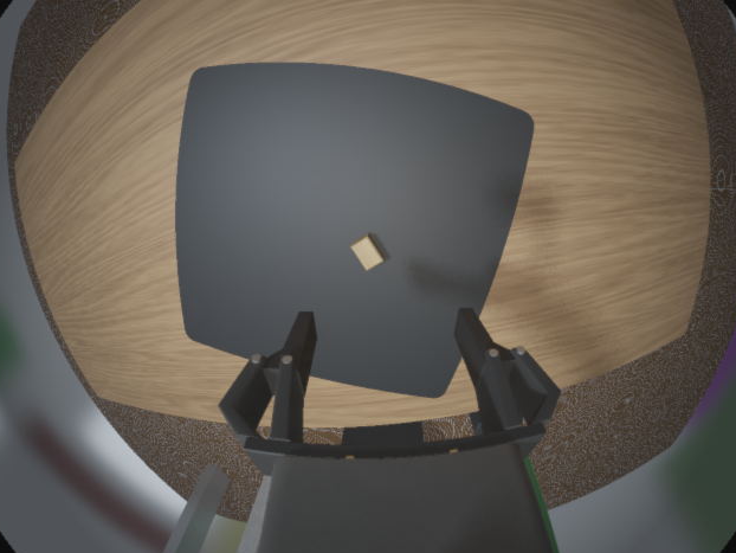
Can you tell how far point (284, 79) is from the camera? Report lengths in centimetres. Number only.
24.7

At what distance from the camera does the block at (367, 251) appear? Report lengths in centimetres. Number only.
29.3

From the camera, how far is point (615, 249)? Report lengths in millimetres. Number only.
284

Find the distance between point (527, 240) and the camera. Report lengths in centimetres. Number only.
29.5

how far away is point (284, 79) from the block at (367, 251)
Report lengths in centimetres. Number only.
21.8

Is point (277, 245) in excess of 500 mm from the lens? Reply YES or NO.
NO.

